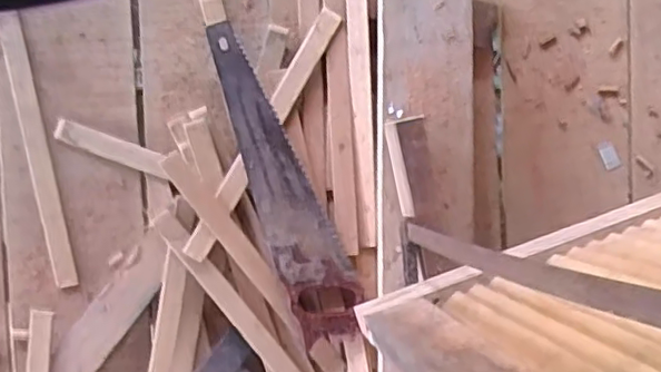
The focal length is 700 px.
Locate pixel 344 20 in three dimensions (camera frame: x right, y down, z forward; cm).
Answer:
(1.9, -23.0, 97.1)

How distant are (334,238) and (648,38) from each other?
553 millimetres

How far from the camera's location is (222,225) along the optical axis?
94.1cm

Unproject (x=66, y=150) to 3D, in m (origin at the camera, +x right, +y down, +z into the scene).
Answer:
(-0.369, -0.049, 0.973)

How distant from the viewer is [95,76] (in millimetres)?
973

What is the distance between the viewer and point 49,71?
38.02 inches

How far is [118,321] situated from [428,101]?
1.706 feet

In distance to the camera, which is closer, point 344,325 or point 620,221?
point 620,221

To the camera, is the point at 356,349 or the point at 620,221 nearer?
the point at 620,221

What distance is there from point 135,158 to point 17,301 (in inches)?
10.34

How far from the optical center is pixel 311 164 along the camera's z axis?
3.191ft

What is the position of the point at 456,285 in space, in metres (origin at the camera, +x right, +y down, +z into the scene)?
(0.149, 0.117, 0.822)

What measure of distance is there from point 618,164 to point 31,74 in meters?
0.854

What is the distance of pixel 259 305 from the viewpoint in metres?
0.981

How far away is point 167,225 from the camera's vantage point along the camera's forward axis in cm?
93.8

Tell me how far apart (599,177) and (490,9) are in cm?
30.0

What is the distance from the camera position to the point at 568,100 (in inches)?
40.63

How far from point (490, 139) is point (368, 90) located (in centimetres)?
19.7

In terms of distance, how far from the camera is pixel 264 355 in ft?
3.252

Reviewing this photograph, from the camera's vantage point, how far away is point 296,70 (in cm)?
96.9
